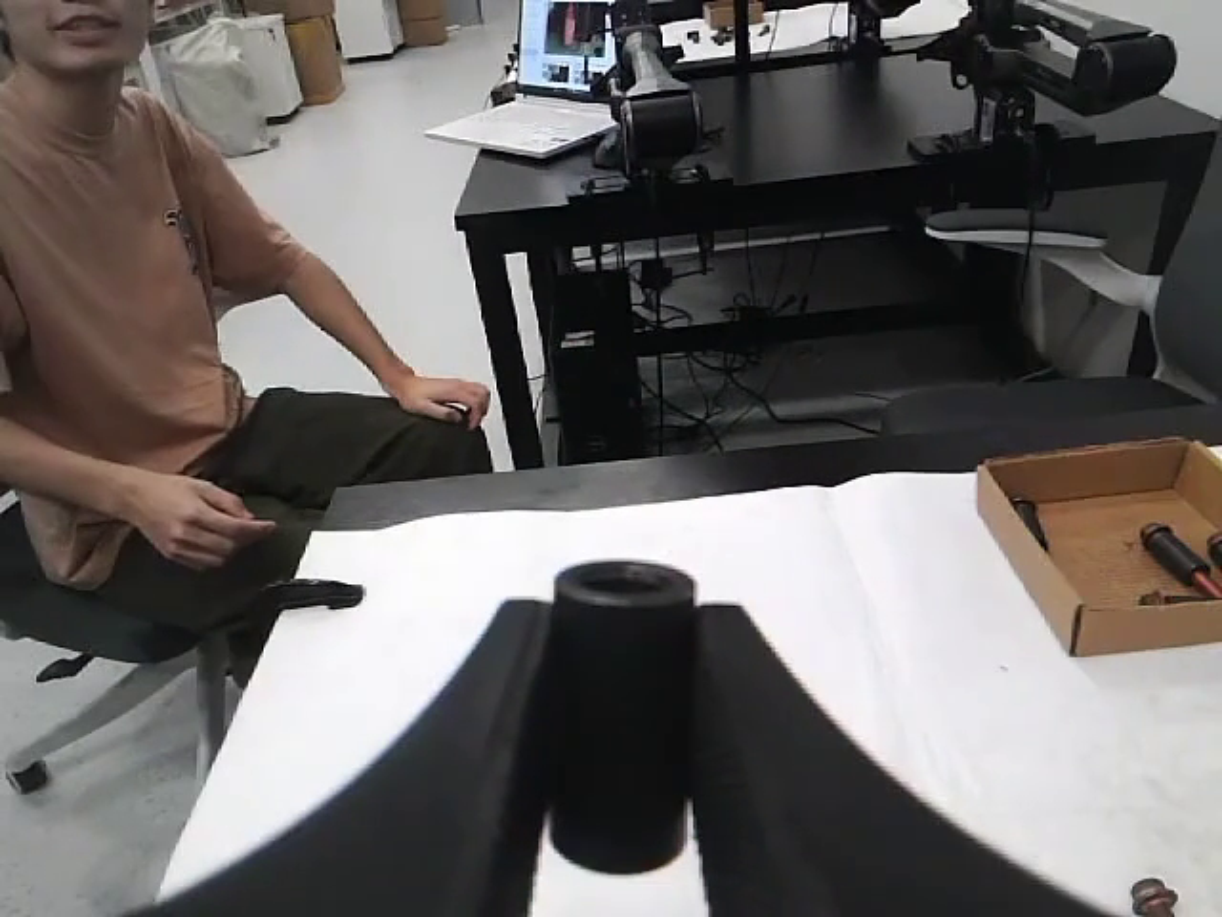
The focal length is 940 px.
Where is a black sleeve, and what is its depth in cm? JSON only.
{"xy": [621, 736], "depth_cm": 10.7}
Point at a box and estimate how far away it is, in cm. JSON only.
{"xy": [1070, 612], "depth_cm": 56.0}
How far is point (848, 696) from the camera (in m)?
0.561
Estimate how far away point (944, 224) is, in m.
1.391
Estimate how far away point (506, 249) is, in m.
1.472
